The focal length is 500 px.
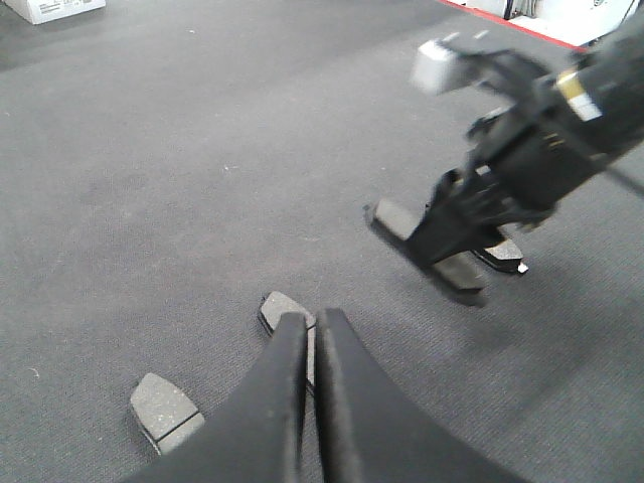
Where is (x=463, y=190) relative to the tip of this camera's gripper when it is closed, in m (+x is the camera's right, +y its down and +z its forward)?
(0.097, -0.051, 0.196)

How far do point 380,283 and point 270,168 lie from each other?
0.203 m

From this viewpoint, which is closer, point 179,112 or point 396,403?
point 396,403

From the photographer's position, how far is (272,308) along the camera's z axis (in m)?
0.401

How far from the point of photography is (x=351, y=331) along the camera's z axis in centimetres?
10.1

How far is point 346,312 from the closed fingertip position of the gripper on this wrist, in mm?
296

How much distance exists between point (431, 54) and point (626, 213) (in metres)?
0.338

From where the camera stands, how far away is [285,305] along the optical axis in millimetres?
403

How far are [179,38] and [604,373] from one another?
0.767 meters

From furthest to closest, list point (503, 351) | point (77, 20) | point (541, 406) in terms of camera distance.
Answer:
point (77, 20)
point (503, 351)
point (541, 406)

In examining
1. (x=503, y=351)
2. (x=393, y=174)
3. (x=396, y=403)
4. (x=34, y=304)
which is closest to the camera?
(x=396, y=403)

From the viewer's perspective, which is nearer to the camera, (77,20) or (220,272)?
(220,272)

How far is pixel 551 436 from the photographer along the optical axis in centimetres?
34.0

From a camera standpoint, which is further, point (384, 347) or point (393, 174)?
point (393, 174)

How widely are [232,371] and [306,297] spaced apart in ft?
0.290

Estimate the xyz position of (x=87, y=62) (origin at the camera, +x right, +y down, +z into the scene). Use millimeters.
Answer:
(-347, -250, 767)

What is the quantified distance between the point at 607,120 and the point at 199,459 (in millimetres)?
270

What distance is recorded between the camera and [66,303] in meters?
0.421

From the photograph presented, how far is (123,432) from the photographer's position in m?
0.340

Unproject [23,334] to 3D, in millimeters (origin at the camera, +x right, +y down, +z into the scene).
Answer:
(-231, 89, 399)

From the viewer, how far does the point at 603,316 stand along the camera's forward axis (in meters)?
0.411

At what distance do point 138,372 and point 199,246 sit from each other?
13.5 centimetres

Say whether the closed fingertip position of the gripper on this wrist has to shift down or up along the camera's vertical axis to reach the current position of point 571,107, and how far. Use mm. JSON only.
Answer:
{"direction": "up", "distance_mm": 93}

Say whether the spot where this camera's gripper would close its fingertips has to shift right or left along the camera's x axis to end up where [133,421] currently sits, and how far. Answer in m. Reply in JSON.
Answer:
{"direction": "left", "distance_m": 0.124}

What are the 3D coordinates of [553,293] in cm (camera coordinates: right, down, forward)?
(20.9, 6.0, 42.8)

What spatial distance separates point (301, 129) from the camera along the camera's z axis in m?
0.624

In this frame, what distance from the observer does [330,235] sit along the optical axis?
1.571 feet
